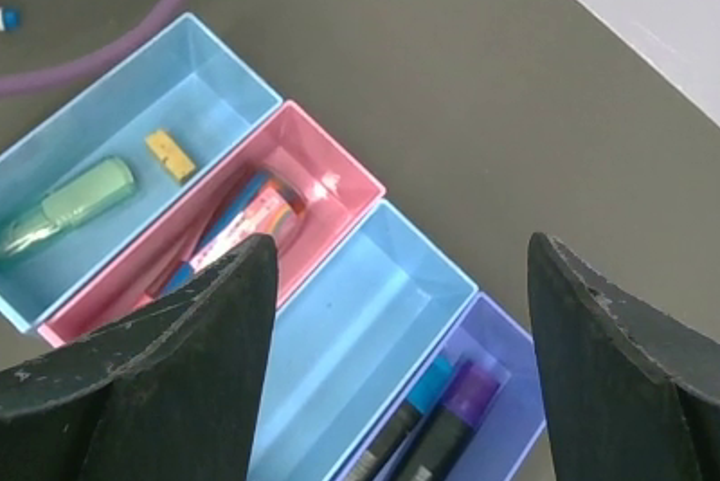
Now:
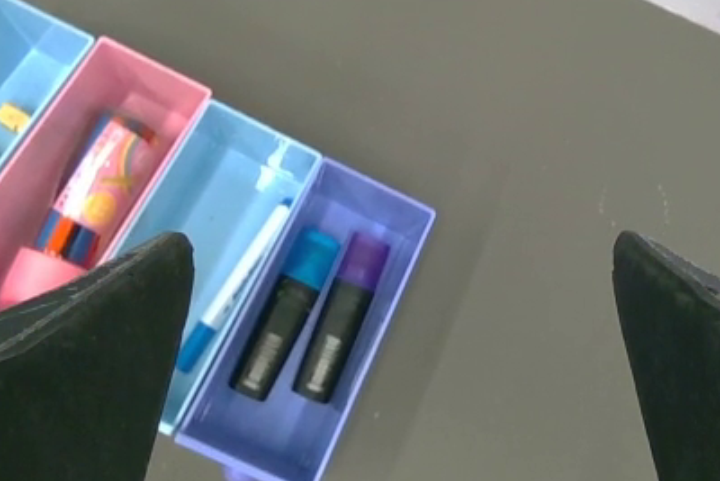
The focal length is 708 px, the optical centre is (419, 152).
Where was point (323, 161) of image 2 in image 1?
[477, 294]
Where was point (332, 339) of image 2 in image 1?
[424, 471]
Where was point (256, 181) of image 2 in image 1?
[382, 276]
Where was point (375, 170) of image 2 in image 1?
[498, 295]
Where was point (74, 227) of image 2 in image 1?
hidden
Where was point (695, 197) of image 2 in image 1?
out of view
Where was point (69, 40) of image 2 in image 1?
[249, 88]
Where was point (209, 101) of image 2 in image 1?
[381, 200]
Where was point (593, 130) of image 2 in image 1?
[711, 309]
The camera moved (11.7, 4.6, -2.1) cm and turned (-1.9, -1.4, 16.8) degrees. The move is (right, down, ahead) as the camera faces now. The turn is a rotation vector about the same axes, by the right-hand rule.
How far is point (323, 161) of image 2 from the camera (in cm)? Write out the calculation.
Match in image 1: (477, 294)
Lens distortion: small
Without the rotation = (477, 294) rotated by (1.9, 1.4, -16.8) degrees = (529, 245)
Disparity in x = 529 - 323 = 206 px
Pixels from centre = 529 - 419 = 110 px
Depth = (focal length * move right - pixels from centre * move ahead) / disparity = (708 * 11.7 - 110 * (-2.1)) / 206 = (8283.6 - (-231)) / 206 = 8514.6 / 206 = 41.3 cm
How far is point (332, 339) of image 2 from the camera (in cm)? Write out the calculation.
Match in image 1: (424, 471)
Lens distortion: small
Without the rotation = (424, 471) rotated by (1.9, 1.4, -16.8) degrees = (528, 427)
Disparity in x = 528 - 332 = 196 px
Pixels from centre = 528 - 419 = 109 px
Depth = (focal length * move right - pixels from centre * move ahead) / disparity = (708 * 11.7 - 109 * (-2.1)) / 196 = (8283.6 - (-228.9)) / 196 = 8512.5 / 196 = 43.4 cm
